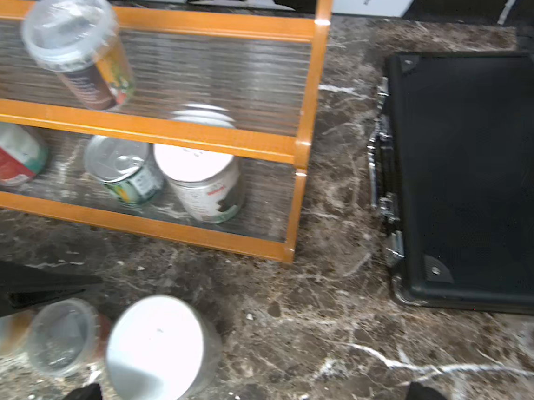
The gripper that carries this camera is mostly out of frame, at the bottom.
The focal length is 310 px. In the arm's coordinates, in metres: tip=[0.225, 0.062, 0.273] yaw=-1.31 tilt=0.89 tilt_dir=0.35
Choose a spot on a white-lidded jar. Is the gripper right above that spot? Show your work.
White-lidded jar: pixel (69, 26)
Going straight down, the gripper lands at: (276, 380)
Offset right in the image ≈ -0.149 m
Offset up in the image ≈ 0.233 m
Image right, in the arm's axes = (cos(yaw), sin(yaw)) = (cos(-1.31), sin(-1.31)) = (0.258, -0.966)
Image up, in the arm's axes = (-sin(yaw), cos(yaw)) = (0.966, 0.258)
Move = offset right × image right + offset up × image up = -0.149 × (0.258, -0.966) + 0.233 × (0.966, 0.258) = (0.187, 0.204) m
Target = tip + move = (0.225, 0.062) + (0.187, 0.204) = (0.412, 0.266) m
Length of the move = √(0.187² + 0.204²) = 0.277 m
Lined up (within 0.02 m)? 0.277 ≥ 0.02, so no
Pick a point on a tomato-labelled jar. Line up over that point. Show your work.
Tomato-labelled jar: pixel (0, 148)
Going straight down, the gripper lands at: (276, 380)
Offset right in the image ≈ -0.326 m
Offset up in the image ≈ 0.235 m
Image right, in the arm's axes = (cos(yaw), sin(yaw)) = (cos(-1.31), sin(-1.31)) = (0.258, -0.966)
Image up, in the arm's axes = (-sin(yaw), cos(yaw)) = (0.966, 0.258)
Move = offset right × image right + offset up × image up = -0.326 × (0.258, -0.966) + 0.235 × (0.966, 0.258) = (0.143, 0.376) m
Target = tip + move = (0.225, 0.062) + (0.143, 0.376) = (0.368, 0.438) m
Length of the move = √(0.143² + 0.376²) = 0.402 m
Lined up already (within 0.02 m)? 0.402 ≥ 0.02, so no
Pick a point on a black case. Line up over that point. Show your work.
Black case: pixel (493, 198)
Going straight down, the gripper lands at: (276, 380)
Offset right in the image ≈ 0.229 m
Offset up in the image ≈ 0.163 m
Image right, in the arm's axes = (cos(yaw), sin(yaw)) = (cos(-1.31), sin(-1.31)) = (0.258, -0.966)
Image up, in the arm's axes = (-sin(yaw), cos(yaw)) = (0.966, 0.258)
Move = offset right × image right + offset up × image up = 0.229 × (0.258, -0.966) + 0.163 × (0.966, 0.258) = (0.217, -0.179) m
Target = tip + move = (0.225, 0.062) + (0.217, -0.179) = (0.442, -0.117) m
Length of the move = √(0.217² + (-0.179)²) = 0.281 m
Lined up already (within 0.02 m)? 0.281 ≥ 0.02, so no
